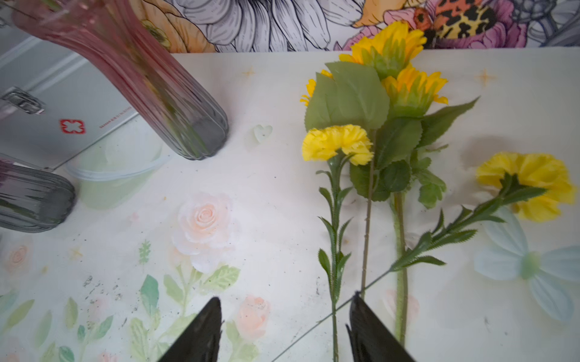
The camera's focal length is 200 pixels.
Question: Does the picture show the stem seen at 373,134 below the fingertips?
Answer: No.

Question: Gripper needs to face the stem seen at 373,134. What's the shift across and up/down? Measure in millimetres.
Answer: 102 mm to the right and 35 mm up to line up with the stem seen at 373,134.

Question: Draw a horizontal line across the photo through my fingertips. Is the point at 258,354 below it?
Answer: Yes.

